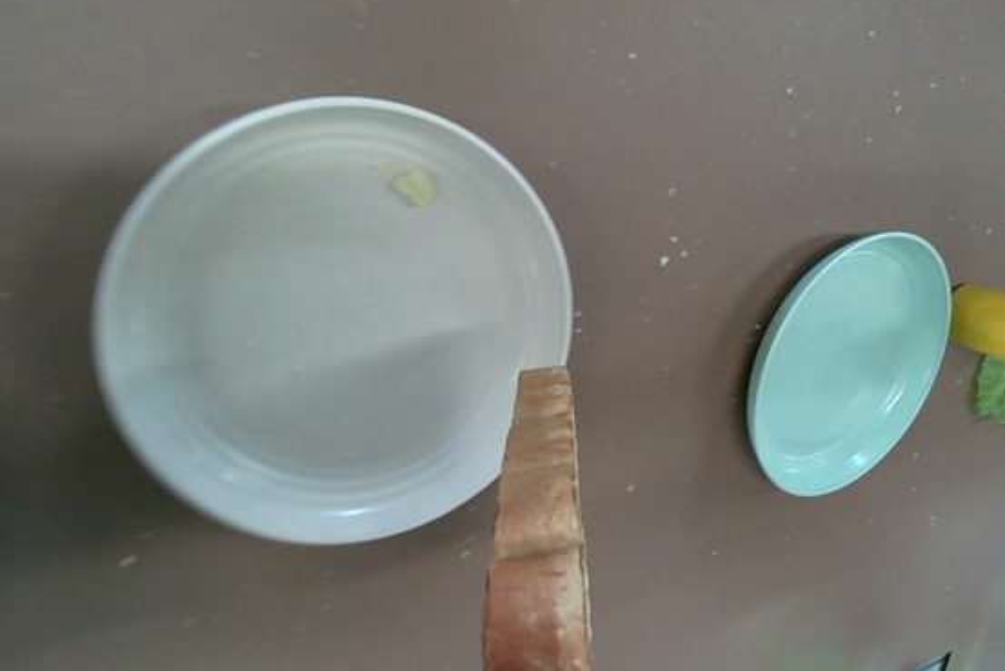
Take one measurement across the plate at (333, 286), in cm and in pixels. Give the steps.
Actual span ≈ 19.5 cm
Opposite edges: (211, 513), (444, 119)
Span in the image = sqrt((444 - 211)^2 + (513 - 119)^2) = 458 px
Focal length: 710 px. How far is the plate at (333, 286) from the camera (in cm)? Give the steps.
Depth = focal length * actual span / span in the image = 710 * 19.5 / 458 = 30.2 cm
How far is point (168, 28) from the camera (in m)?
0.247
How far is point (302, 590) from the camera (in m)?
0.367
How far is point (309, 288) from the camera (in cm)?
29.7
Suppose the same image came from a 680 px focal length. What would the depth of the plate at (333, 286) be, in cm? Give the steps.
Depth = focal length * actual span / span in the image = 680 * 19.5 / 458 = 29.0 cm
